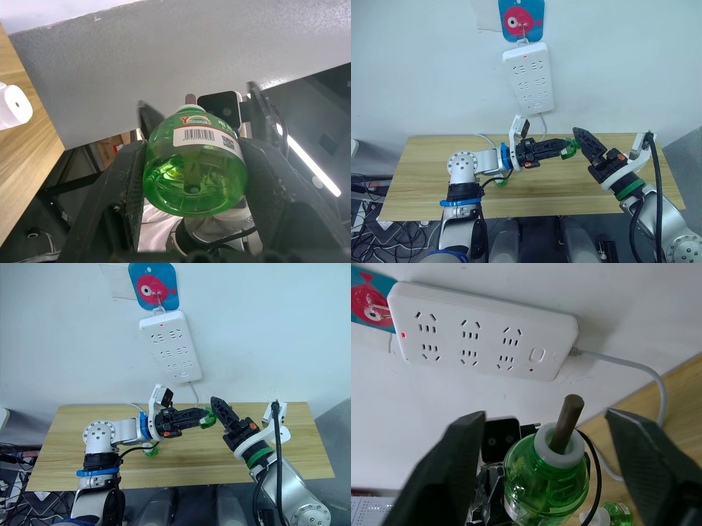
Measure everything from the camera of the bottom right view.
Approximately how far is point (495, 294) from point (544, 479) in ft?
0.71

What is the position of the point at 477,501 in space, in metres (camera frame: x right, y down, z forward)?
(-0.040, 0.087, 0.174)

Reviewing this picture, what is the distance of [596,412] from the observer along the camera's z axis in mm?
470

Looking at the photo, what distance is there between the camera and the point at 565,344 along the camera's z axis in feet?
0.89

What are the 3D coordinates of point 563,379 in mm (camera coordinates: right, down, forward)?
(67, -26, 392)

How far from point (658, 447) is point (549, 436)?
4.2 centimetres

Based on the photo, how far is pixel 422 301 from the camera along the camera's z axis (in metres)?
0.21

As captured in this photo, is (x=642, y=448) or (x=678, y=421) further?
(x=678, y=421)

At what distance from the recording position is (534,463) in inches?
3.51

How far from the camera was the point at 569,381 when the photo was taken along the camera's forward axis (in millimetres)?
397

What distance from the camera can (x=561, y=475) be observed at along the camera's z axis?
8.8 cm

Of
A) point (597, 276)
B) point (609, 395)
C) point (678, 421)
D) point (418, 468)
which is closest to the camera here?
point (418, 468)

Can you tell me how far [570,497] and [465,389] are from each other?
0.36 m

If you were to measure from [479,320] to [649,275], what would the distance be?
190mm

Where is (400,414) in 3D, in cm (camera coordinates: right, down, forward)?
(-29.4, 4.8, 49.6)

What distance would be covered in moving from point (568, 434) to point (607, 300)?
0.738 ft

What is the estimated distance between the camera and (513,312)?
0.773 ft

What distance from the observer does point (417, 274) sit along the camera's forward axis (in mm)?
221

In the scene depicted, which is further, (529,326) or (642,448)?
(529,326)

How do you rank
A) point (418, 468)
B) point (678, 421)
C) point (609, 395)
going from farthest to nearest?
point (609, 395) → point (678, 421) → point (418, 468)

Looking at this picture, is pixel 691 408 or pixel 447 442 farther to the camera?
pixel 691 408

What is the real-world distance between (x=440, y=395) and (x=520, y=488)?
0.38 m

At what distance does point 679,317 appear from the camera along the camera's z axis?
274 mm
